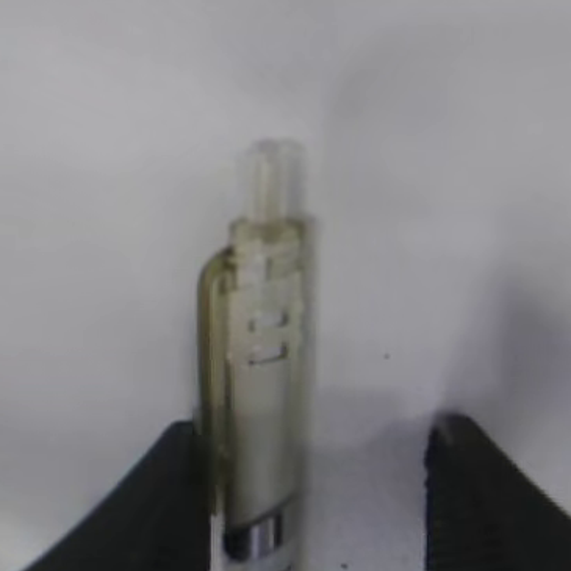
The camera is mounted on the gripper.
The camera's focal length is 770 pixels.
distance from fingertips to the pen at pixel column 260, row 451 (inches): 0.4
